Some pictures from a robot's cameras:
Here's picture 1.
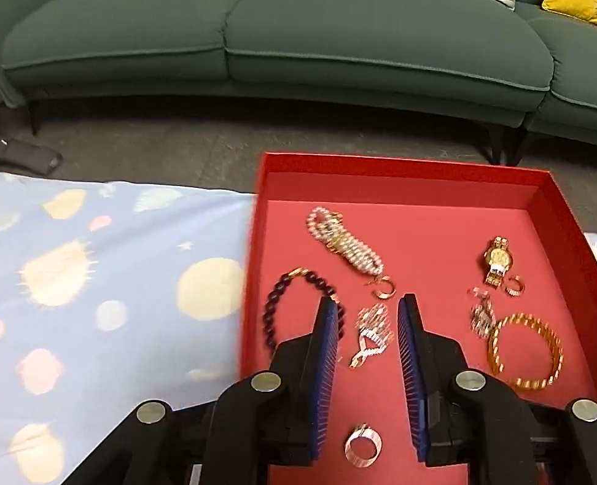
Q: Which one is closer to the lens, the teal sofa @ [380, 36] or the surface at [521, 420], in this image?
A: Checking the teal sofa @ [380, 36] against the surface at [521, 420], the one with less depth is the surface at [521, 420].
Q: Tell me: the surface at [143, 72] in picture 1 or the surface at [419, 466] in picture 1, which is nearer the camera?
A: Between the surface at [143, 72] in picture 1 and the surface at [419, 466] in picture 1, the one that comes first in depth is the surface at [419, 466] in picture 1.
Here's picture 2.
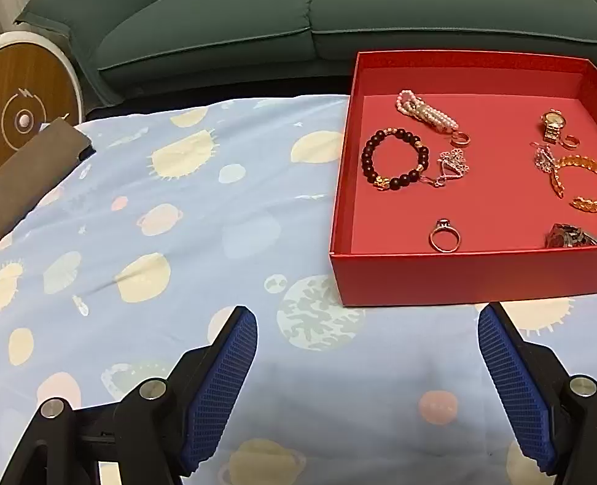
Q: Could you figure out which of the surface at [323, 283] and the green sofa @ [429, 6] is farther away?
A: Between the surface at [323, 283] and the green sofa @ [429, 6], the greater distance from the camera belongs to the green sofa @ [429, 6].
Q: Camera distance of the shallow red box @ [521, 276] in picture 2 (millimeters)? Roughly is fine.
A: The picture puts the shallow red box @ [521, 276] in picture 2 at a depth of 170 mm.
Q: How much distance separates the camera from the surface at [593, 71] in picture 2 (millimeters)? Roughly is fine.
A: The surface at [593, 71] in picture 2 has a depth from the camera of 256 mm.
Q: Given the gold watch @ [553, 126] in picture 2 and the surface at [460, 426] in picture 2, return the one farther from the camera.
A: Comparing the surface at [460, 426] in picture 2 and the gold watch @ [553, 126] in picture 2, the more distant object is the gold watch @ [553, 126] in picture 2.
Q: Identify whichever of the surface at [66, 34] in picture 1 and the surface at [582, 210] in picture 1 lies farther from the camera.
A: When the surface at [66, 34] in picture 1 and the surface at [582, 210] in picture 1 are compared by camera distance, the farther is the surface at [582, 210] in picture 1.
